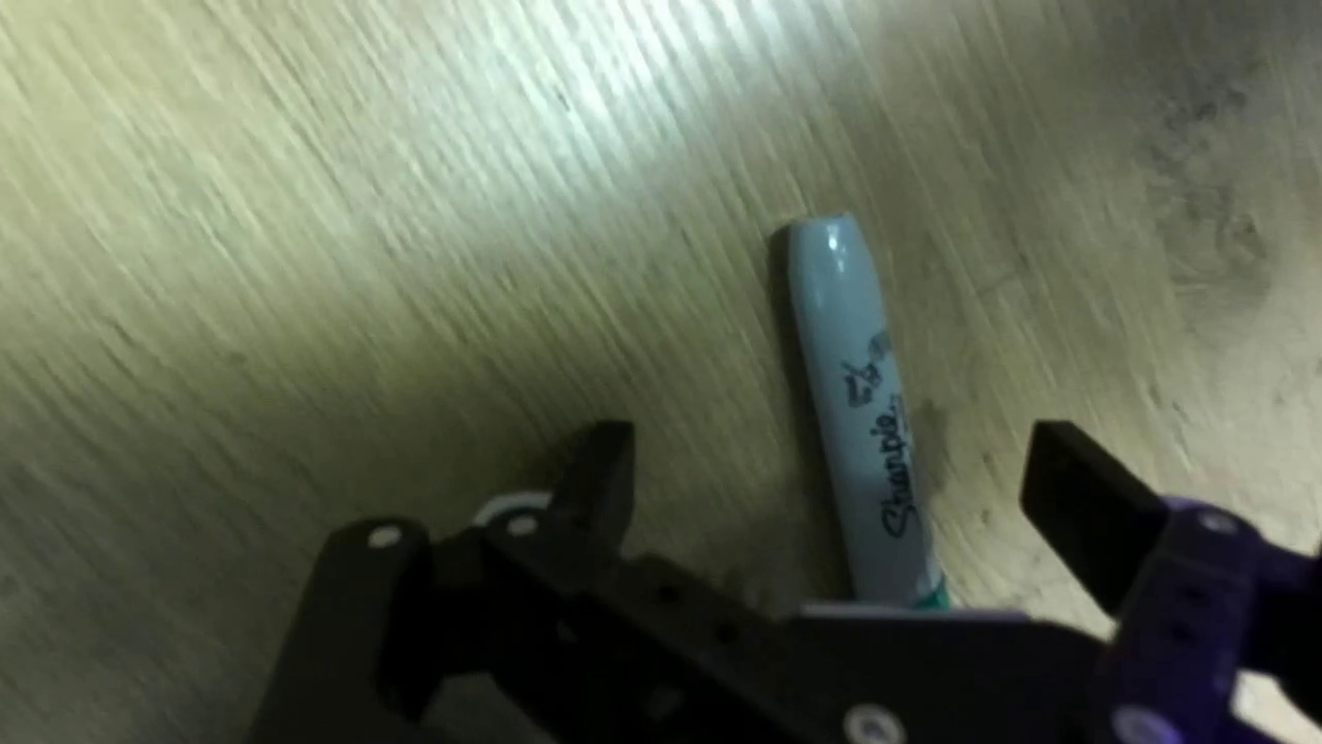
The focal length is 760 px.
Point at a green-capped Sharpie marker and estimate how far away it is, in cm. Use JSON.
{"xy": [860, 413], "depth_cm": 15.7}
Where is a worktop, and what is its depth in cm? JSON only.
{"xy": [413, 279], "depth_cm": 13.9}
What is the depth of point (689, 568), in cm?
16.5
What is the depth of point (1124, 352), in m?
0.193
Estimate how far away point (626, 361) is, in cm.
15.4
